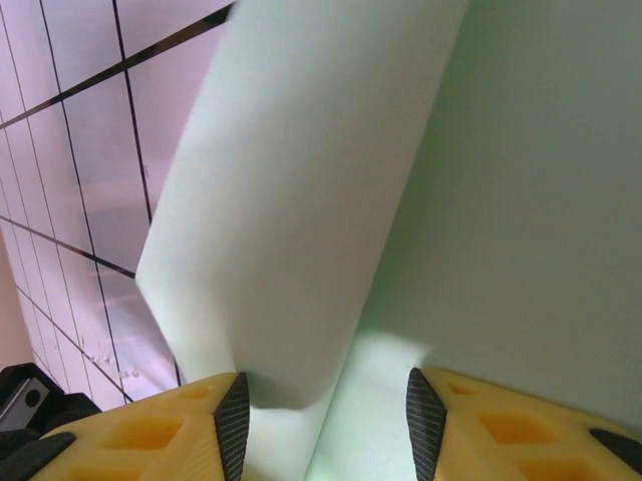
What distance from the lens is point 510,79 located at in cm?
6.6

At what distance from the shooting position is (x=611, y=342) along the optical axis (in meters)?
0.065

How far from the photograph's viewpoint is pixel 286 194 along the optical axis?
0.108 metres

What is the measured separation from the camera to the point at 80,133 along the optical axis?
0.224 m

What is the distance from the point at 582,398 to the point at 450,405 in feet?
0.075

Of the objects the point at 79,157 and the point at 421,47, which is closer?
the point at 421,47

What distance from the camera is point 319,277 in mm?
103

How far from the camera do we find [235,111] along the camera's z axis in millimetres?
116

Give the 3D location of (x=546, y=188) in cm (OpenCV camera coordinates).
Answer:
(3.8, -0.9, 6.6)

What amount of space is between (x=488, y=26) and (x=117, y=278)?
231mm

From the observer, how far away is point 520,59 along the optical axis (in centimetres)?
6.5

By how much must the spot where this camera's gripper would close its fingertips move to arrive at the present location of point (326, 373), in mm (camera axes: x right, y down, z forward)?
(0, 2, 19)

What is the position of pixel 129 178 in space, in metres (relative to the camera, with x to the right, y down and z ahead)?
(-0.091, -0.031, 0.187)

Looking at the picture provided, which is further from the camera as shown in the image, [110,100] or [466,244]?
[110,100]

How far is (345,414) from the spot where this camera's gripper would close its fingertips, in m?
0.028

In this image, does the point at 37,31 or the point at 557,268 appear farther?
the point at 37,31

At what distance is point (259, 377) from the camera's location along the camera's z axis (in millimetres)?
115

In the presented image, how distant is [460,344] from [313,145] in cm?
5.7

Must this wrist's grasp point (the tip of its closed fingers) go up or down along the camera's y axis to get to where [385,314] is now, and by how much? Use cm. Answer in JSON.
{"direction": "up", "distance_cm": 1.8}

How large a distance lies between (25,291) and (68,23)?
43.8 centimetres

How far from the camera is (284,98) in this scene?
102 mm

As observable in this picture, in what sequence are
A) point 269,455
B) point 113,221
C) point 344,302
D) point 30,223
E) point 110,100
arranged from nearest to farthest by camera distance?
point 344,302 < point 269,455 < point 110,100 < point 113,221 < point 30,223

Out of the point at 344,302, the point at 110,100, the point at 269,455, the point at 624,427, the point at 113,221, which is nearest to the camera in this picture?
the point at 624,427

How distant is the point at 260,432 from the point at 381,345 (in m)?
0.056

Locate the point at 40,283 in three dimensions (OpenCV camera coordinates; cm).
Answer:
(-30.0, 4.1, 42.0)

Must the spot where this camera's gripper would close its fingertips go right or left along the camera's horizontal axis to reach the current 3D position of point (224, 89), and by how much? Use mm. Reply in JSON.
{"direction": "left", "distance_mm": 31}

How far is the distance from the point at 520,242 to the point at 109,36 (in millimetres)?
183
